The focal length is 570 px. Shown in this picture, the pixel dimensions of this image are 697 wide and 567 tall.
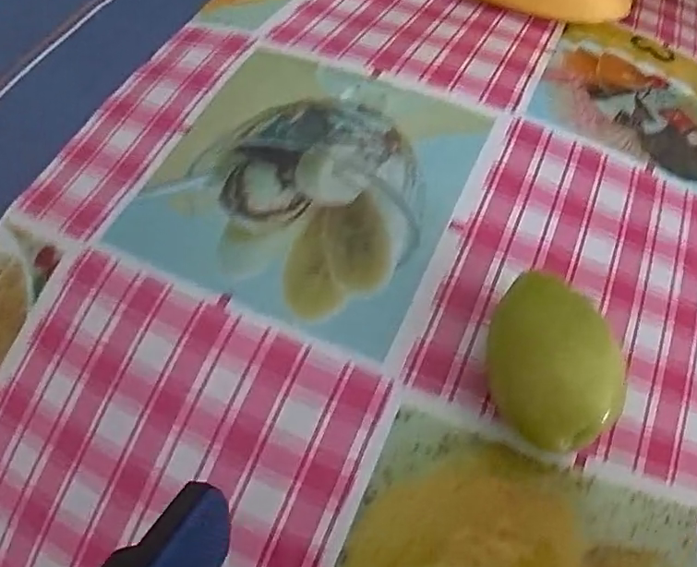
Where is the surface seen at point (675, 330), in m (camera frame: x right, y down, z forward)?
(0.116, 0.016, 0.178)

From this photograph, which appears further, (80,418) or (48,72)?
(48,72)

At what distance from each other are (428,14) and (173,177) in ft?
0.505

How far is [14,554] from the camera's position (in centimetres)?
14.3

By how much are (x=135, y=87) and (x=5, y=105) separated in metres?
0.077

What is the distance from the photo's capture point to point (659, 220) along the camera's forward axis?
20.1 cm

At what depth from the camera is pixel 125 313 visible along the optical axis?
18.3cm

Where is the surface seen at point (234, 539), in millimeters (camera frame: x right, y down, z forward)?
(-35, 71, 148)

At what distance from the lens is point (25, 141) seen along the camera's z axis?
0.746ft

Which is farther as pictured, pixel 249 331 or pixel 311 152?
pixel 311 152

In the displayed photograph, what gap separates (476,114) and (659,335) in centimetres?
11.6

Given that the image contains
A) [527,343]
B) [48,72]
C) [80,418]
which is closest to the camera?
[527,343]

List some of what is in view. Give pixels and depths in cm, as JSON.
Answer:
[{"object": "loose green fruit", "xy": [555, 370], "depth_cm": 13.7}]

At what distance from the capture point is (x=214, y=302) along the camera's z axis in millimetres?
185

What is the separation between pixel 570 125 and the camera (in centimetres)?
22.5

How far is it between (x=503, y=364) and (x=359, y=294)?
0.057 m

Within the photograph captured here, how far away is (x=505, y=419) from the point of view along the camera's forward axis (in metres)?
0.151

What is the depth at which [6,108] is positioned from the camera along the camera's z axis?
0.789 feet
